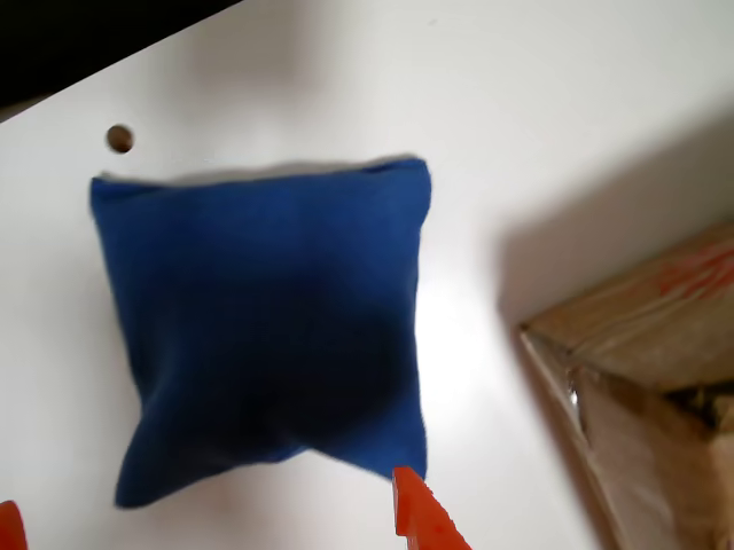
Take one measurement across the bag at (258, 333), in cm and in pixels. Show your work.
True span ≈ 8.5 cm
Edges: (126, 342), (413, 323)
Apparent span = √((413 - 126)² + (342 - 323)²) = 288 px
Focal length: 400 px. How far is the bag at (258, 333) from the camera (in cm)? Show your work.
Depth = focal length × true span / apparent span = 400 × 8.5 / 288 = 11.8 cm
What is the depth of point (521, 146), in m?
0.12
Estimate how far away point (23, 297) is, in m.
0.12
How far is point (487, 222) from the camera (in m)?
0.12
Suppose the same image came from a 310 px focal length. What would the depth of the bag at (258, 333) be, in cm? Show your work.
Depth = focal length × true span / apparent span = 310 × 8.5 / 288 = 9.1 cm
